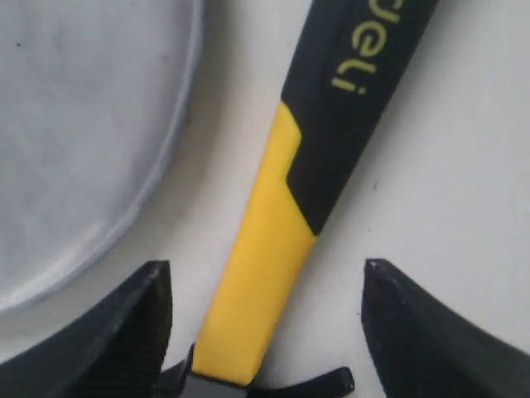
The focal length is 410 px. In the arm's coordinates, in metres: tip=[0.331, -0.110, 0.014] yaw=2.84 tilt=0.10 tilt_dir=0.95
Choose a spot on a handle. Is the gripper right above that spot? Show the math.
Handle: pixel (266, 240)
Spot straight below the gripper: (270, 251)
Offset right in the image: about -0.001 m
Offset up in the image: about 0.004 m
Image right, in the arm's axes = (cos(yaw), sin(yaw)) = (cos(2.84), sin(2.84)) = (-0.955, 0.297)
Image up, in the arm's axes = (-sin(yaw), cos(yaw)) = (-0.297, -0.955)
Move = offset right * image right + offset up * image up = -0.001 * (-0.955, 0.297) + 0.004 * (-0.297, -0.955) = (0.000, -0.004) m
New position = tip + move = (0.331, -0.110) + (0.000, -0.004) = (0.331, -0.114) m
Length of the move = sqrt(0.000^2 + (-0.004)^2) = 0.004 m
Lined up (within 0.02 m)? 0.004 < 0.02, so yes
